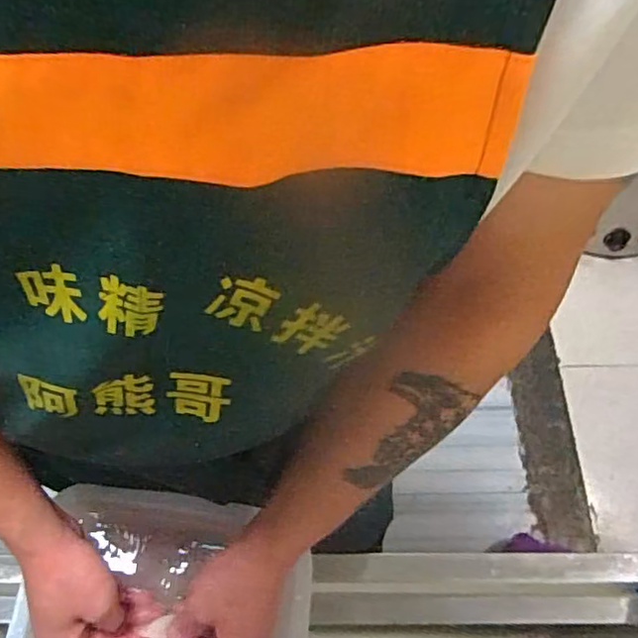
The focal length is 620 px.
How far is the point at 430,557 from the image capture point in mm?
632

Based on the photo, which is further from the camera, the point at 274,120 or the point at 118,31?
the point at 274,120

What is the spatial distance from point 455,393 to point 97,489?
1.095 feet

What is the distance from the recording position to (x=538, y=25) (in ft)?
0.72

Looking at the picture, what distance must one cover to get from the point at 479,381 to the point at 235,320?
0.16m

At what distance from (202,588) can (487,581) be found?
313 mm

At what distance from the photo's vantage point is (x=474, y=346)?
0.38 meters

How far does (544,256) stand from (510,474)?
127.1cm

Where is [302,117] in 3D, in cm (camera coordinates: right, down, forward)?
(-0.8, -6.6, 22.8)

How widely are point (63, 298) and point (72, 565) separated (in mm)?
259

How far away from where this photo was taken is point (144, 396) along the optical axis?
1.077ft

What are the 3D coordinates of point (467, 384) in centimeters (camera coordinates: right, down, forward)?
(8.4, 4.2, 38.3)

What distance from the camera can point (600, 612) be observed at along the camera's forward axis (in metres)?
0.62

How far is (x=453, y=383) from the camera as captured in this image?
1.255 feet

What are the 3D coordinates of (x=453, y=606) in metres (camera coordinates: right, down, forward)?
(0.131, 0.287, 0.607)

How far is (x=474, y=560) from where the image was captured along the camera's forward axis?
635 millimetres

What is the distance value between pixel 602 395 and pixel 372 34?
61.99 inches

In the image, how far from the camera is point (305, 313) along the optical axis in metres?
0.30

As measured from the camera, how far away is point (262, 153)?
0.23 m
